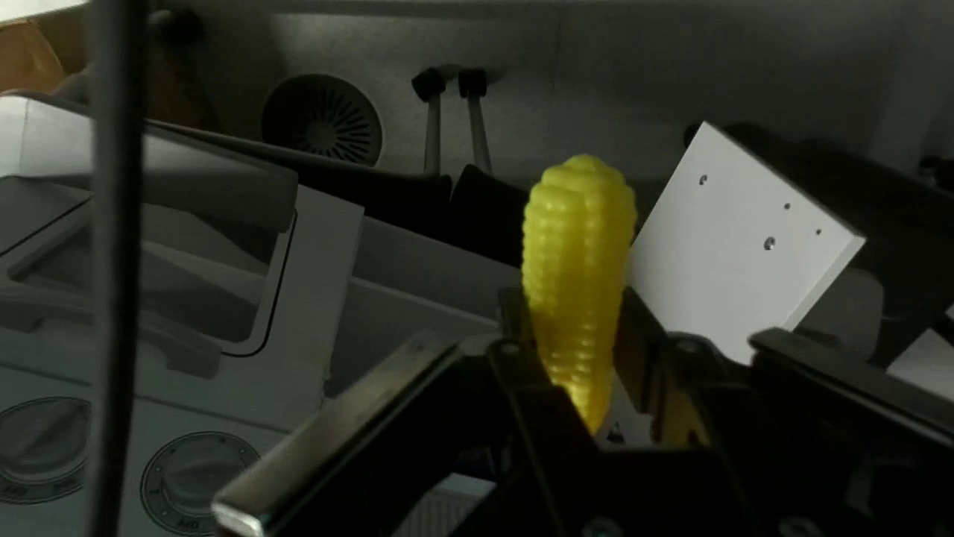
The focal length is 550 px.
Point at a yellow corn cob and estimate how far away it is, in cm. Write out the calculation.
Position in the image: (583, 239)
Edges: (521, 286), (621, 299)
Span in the image = sqrt((621 - 521)**2 + (299 - 286)**2) = 101 px
Real span ~ 2.8 cm
Depth = focal length * real span / span in the image = 550 * 2.8 / 101 = 15.2 cm
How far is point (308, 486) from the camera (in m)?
0.08
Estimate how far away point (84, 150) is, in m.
0.37
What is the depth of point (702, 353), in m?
0.12
